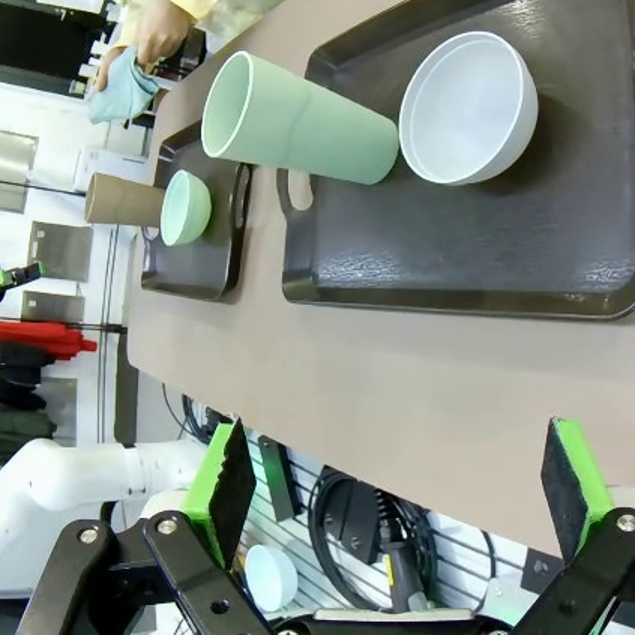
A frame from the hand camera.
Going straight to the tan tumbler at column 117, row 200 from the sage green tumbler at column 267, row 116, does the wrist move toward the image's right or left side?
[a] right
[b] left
b
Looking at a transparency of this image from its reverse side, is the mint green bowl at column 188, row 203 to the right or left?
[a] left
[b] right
b
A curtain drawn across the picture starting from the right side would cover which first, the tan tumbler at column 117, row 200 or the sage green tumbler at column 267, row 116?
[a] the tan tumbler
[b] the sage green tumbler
b
